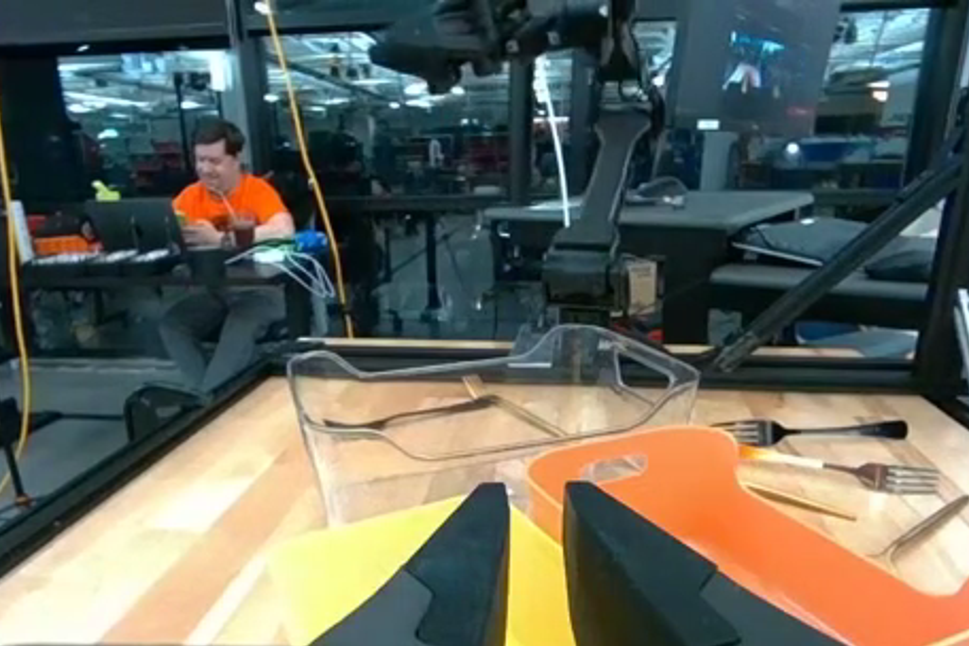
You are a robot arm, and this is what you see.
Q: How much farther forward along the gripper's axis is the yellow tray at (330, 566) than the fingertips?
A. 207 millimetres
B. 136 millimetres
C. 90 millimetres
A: A
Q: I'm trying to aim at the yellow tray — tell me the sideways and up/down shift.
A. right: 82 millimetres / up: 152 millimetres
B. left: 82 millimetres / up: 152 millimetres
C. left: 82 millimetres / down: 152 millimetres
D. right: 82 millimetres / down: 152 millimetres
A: C
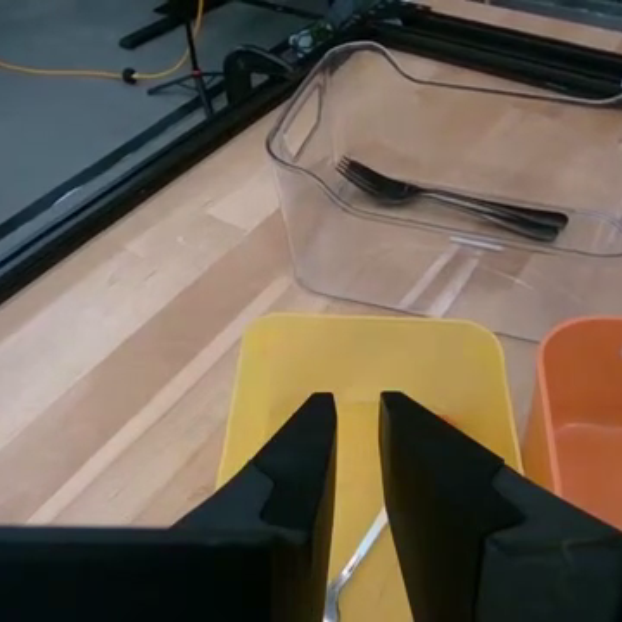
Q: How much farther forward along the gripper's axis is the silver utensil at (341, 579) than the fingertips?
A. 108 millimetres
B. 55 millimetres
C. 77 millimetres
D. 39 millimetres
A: A
